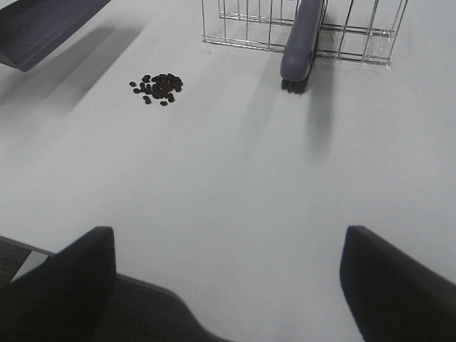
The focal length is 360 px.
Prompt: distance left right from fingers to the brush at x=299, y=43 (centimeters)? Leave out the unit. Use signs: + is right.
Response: 7.6

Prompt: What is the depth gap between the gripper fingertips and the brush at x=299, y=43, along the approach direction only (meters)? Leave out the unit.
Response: 0.268

